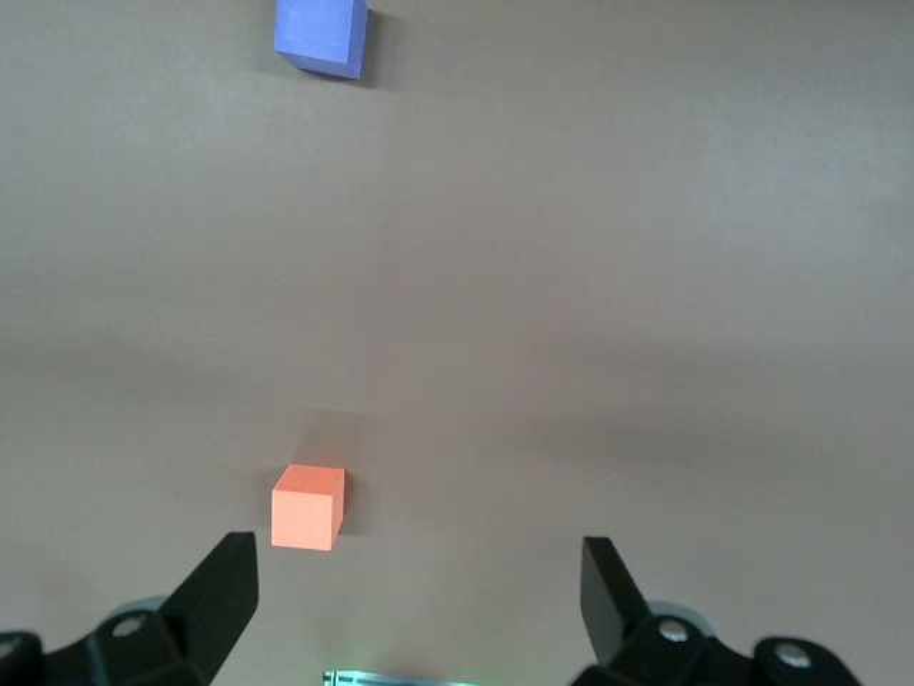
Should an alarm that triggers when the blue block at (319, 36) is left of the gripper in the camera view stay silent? No
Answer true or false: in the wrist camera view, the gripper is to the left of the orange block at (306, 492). False
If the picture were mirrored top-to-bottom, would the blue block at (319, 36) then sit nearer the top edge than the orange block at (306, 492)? No
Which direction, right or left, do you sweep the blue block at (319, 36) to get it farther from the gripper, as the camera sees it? Left
